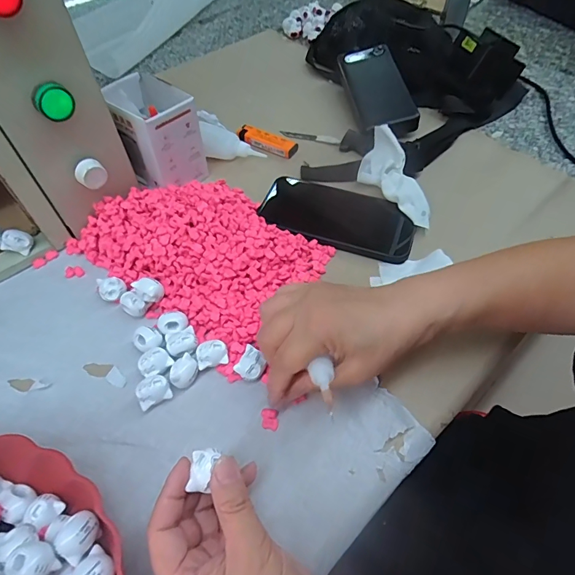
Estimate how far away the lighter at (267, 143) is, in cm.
51.8
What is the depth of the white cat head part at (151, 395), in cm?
32.1
